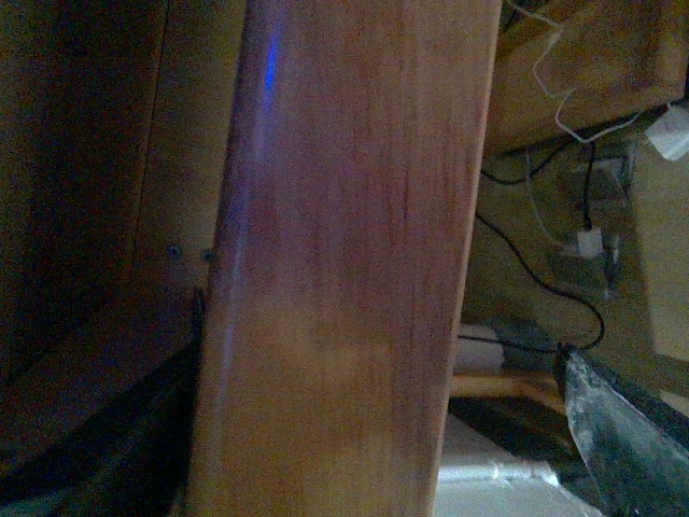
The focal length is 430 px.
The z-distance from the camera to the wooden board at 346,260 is 2.9 in.
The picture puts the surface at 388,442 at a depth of 3.0 in.
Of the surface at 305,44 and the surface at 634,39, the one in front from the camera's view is the surface at 305,44.
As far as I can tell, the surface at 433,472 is 3.1 in from the camera.
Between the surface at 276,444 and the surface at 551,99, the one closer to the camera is the surface at 276,444.
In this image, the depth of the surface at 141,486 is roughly 2.8 in.
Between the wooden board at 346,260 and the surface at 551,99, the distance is 35.1 in.
